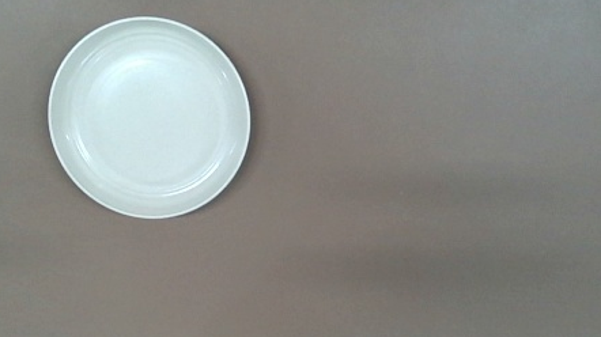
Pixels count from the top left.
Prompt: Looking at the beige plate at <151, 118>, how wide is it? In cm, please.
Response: Best guess: 19.9 cm.

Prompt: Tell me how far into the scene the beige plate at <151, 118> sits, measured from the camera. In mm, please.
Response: I'd estimate 536 mm.

